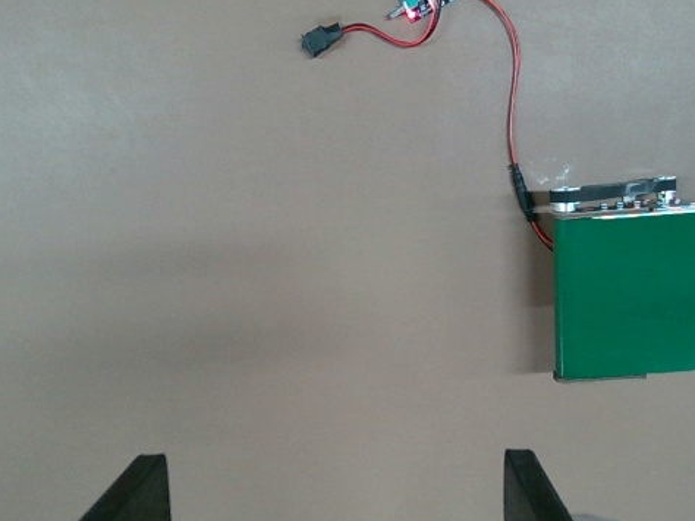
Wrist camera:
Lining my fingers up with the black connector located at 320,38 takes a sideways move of 0.041 meters left.
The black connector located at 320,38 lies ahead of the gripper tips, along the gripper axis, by 0.376 meters.
